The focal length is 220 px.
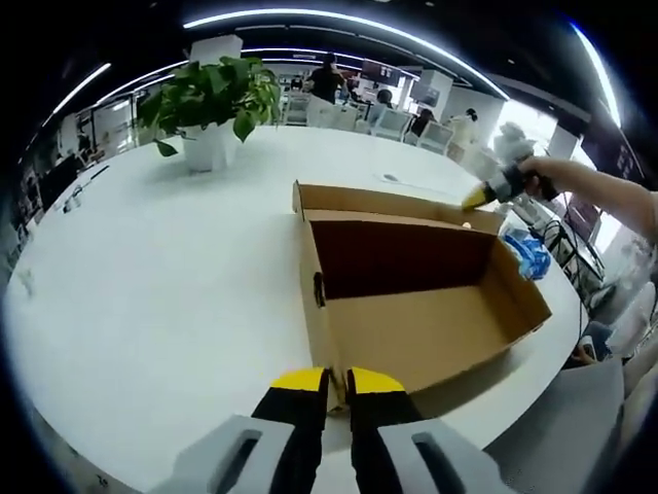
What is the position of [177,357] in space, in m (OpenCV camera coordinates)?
(-0.162, 0.090, 0.159)

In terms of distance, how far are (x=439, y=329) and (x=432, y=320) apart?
0.015 metres

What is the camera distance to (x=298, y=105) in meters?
2.303

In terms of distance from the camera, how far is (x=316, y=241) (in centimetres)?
19.7

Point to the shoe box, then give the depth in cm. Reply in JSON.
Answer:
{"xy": [411, 298], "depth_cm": 26.4}

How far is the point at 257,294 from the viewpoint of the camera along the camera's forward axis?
0.232m

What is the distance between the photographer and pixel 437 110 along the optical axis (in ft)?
13.129

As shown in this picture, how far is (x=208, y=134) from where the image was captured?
13.59 inches

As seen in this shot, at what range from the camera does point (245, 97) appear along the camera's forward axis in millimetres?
329

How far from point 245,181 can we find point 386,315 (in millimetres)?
384

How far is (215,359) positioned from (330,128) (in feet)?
9.723

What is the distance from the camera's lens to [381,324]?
23.0 centimetres

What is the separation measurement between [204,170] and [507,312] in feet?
2.265

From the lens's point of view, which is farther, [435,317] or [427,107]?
[427,107]

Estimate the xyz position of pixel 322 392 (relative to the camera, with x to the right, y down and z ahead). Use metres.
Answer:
(-0.008, 0.058, 0.088)

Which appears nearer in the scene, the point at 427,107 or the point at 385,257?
the point at 385,257

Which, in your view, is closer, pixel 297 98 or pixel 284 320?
pixel 284 320

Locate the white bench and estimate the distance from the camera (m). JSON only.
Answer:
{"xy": [175, 278], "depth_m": 0.218}

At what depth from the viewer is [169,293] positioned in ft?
0.664
